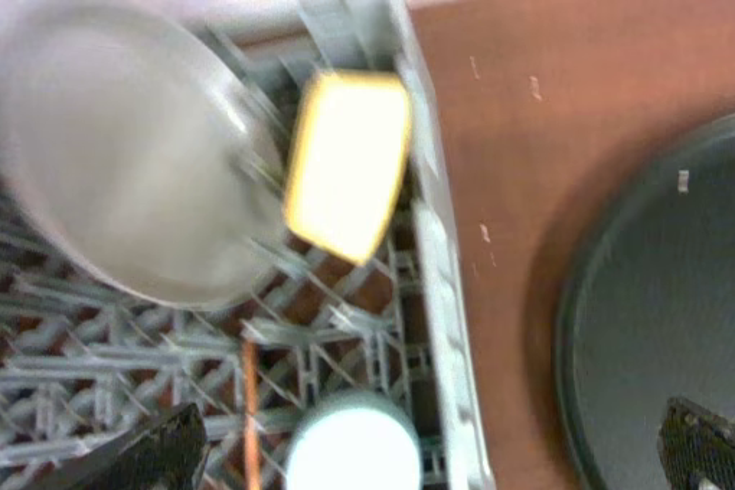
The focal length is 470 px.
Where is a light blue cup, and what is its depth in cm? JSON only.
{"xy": [350, 460], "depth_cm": 21.1}
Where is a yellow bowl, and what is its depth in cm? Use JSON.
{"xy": [349, 159], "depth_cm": 26.0}
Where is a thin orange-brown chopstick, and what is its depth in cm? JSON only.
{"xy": [248, 418], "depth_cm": 32.7}
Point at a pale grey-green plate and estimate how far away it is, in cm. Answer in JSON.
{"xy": [120, 175], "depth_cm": 27.6}
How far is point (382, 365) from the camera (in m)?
0.327
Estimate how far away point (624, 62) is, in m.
0.375
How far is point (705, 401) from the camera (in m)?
0.302
